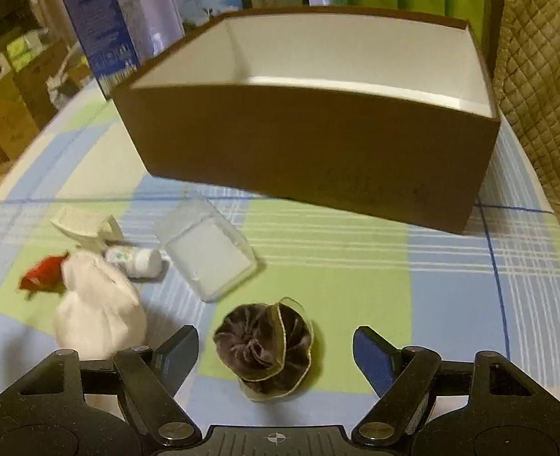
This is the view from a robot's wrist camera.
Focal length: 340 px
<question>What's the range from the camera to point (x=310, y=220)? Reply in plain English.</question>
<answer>Around 30 cm.</answer>
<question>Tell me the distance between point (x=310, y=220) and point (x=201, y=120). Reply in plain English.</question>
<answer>Looks like 13 cm.</answer>
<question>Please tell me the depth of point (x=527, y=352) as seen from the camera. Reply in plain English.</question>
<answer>The depth is 19 cm.</answer>
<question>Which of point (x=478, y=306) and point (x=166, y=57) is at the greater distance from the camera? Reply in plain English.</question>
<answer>point (x=166, y=57)</answer>
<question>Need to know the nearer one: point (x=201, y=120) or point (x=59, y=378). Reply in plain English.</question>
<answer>Point (x=59, y=378) is nearer.</answer>
